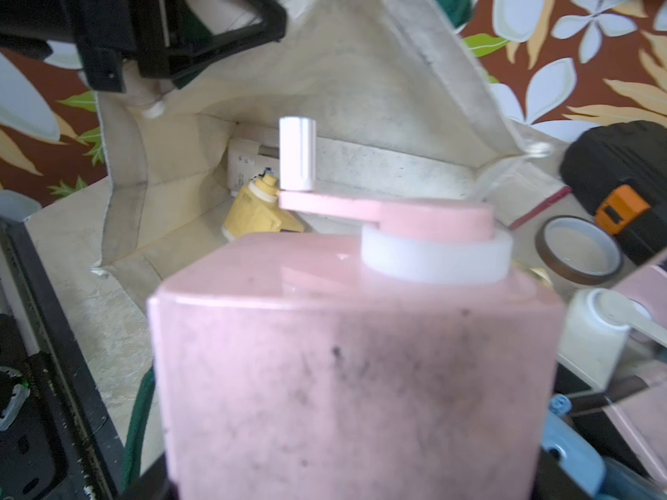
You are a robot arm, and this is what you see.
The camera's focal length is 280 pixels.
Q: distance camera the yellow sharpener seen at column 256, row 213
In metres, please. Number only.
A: 0.305
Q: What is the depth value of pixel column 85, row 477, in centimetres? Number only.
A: 24.6
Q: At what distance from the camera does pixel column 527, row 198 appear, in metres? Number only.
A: 0.386
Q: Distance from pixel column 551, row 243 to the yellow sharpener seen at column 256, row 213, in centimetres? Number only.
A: 36.7
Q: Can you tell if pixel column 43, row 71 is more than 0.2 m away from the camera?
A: yes
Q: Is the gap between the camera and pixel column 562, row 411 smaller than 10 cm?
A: no
